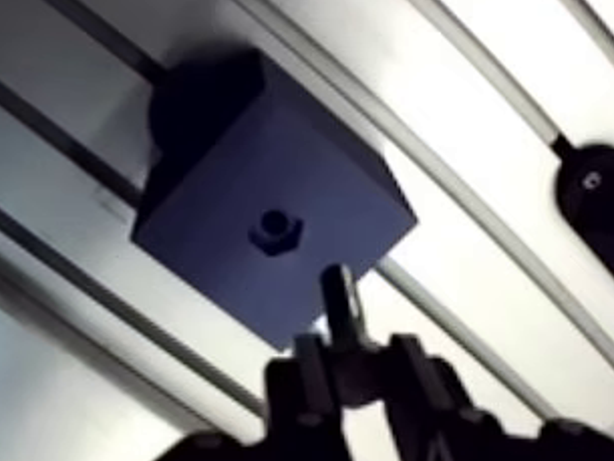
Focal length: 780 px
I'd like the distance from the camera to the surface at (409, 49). 32.4 centimeters, roughly.
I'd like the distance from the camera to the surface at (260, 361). 38.0 centimeters, roughly.
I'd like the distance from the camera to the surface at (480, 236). 36.3 centimeters, roughly.
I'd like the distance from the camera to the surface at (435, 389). 14.9 centimeters, roughly.
